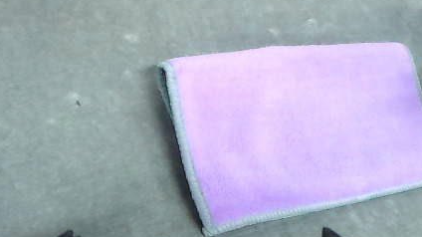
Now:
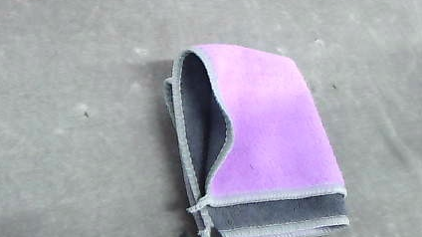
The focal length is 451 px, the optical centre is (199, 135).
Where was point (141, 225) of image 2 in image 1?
[138, 211]
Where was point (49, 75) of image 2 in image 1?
[38, 65]
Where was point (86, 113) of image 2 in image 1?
[77, 101]
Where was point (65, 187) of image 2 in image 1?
[59, 177]
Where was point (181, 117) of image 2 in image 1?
moved
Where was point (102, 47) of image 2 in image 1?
[91, 35]
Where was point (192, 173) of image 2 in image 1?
moved
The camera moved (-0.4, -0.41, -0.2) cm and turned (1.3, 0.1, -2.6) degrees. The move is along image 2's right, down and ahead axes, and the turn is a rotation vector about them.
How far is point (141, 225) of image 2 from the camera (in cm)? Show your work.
In image 1: (138, 211)
Lens distortion: small
Without the rotation = (138, 211) rotated by (-1.3, -0.1, 2.6) degrees = (133, 219)
Disparity in x = 133 − 141 = -8 px, too small to triangulate
Estimated depth ≈ 27.0 cm
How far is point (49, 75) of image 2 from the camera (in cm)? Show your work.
In image 1: (38, 65)
Lens distortion: small
Without the rotation = (38, 65) rotated by (-1.3, -0.1, 2.6) degrees = (41, 68)
Disparity in x = 41 − 49 = -8 px, too small to triangulate
Estimated depth ≈ 29.6 cm
